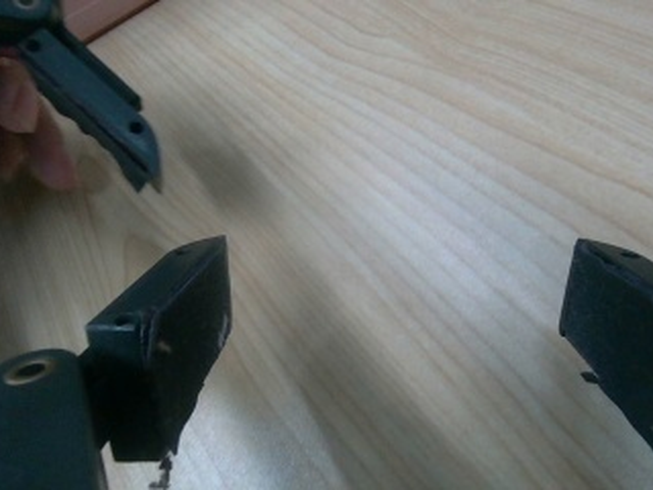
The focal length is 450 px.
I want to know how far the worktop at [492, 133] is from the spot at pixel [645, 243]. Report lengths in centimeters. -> About 5.7 centimeters
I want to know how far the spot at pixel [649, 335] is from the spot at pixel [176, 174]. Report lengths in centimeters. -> About 15.9 centimeters
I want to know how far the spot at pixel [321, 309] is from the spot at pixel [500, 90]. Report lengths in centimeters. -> About 10.0 centimeters
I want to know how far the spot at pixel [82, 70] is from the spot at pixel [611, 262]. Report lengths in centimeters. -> About 11.9 centimeters
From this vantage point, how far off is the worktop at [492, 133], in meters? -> About 0.145 meters
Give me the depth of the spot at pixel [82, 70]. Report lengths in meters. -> About 0.105 meters
